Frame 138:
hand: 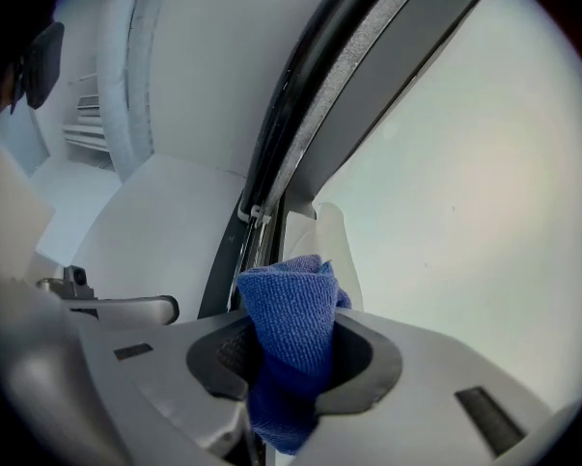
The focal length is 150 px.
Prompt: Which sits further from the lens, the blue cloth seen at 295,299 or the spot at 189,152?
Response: The spot at 189,152.

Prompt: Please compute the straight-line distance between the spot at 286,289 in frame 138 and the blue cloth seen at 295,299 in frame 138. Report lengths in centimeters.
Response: 0.7 cm.

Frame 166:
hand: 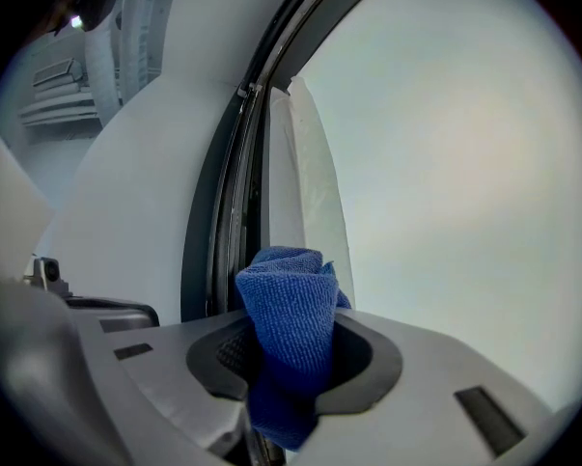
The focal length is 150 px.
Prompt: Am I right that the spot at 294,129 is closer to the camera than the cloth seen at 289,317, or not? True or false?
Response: False.

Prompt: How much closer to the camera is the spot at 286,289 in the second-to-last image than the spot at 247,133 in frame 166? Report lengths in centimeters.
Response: 10.5 cm.

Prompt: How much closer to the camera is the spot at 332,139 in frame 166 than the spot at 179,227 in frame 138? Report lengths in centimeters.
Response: 5.9 cm.

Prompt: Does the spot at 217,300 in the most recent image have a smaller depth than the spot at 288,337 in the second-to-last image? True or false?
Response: False.

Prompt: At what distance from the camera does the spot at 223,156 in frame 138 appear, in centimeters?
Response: 29.7 cm.

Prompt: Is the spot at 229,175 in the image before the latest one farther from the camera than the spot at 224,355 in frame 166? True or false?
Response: True.

